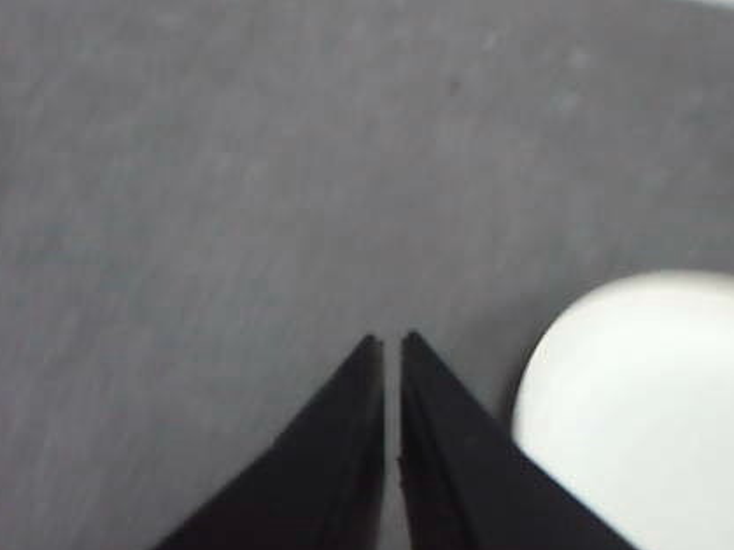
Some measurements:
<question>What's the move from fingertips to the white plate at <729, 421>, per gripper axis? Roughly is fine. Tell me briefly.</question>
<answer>That's 5 in right, 5 in down and 6 in forward.</answer>
